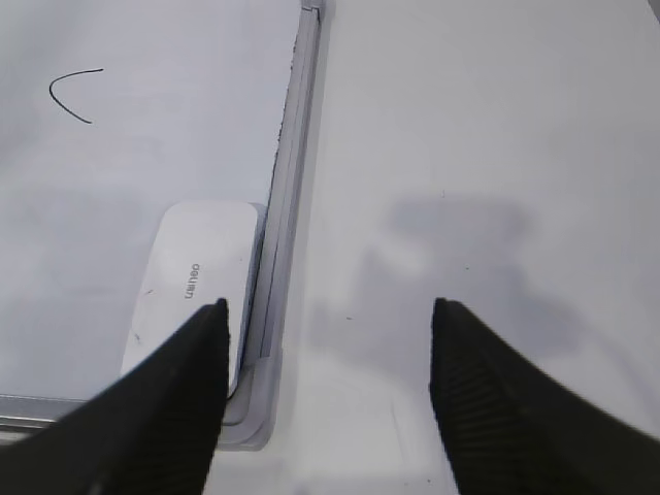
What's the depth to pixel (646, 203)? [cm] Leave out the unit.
37.8
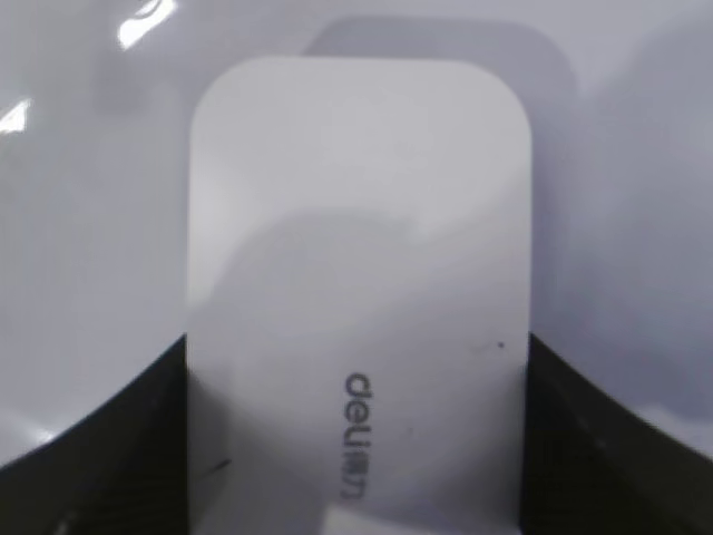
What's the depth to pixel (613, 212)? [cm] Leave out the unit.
12.3
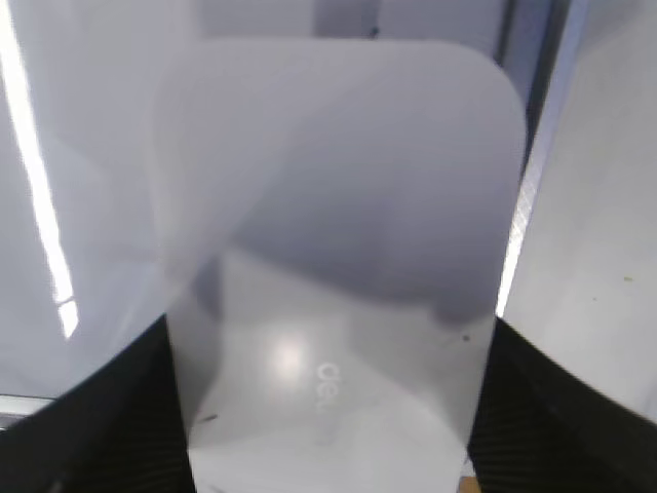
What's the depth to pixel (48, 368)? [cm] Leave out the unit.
19.0
